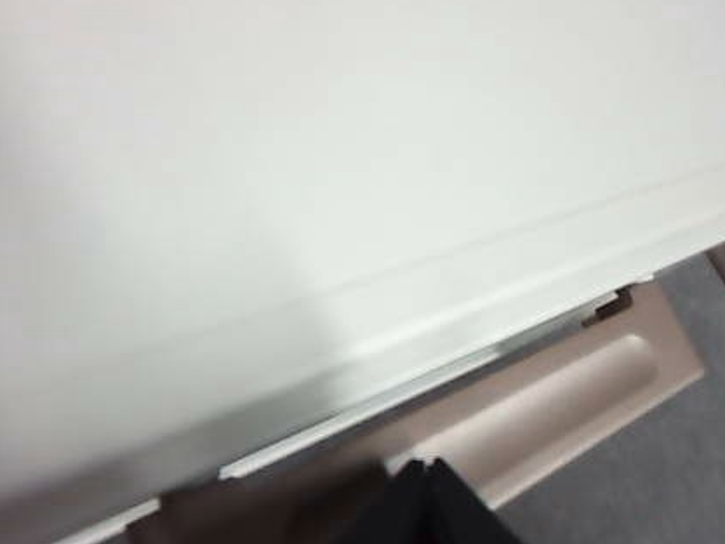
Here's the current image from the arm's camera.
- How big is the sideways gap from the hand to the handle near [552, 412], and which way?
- 26 mm right
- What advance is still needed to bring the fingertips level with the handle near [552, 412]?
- 28 mm
